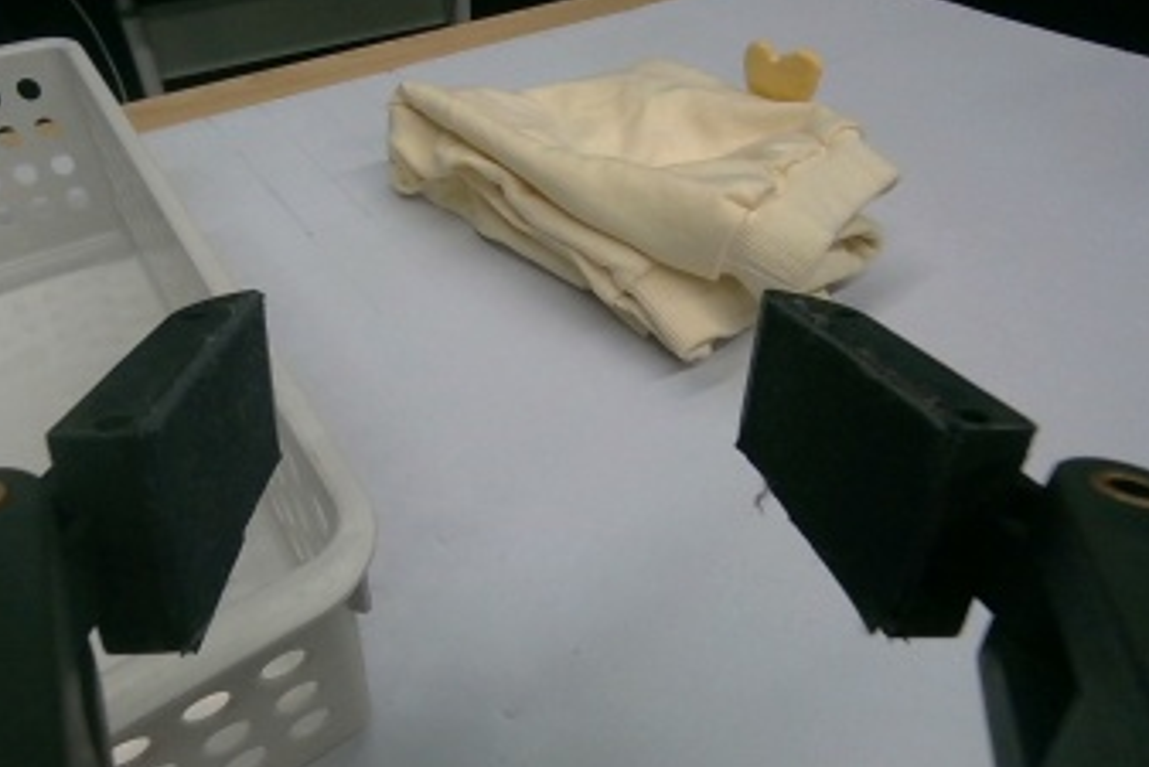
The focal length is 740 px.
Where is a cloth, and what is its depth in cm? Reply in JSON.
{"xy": [676, 189], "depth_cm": 25.5}
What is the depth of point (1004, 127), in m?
0.405
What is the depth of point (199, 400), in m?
0.084
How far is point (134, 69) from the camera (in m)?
1.463
